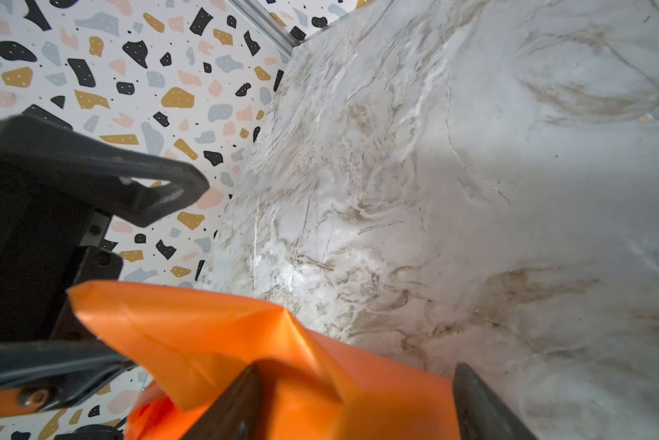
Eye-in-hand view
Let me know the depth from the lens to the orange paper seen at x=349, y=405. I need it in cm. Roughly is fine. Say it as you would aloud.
eight centimetres

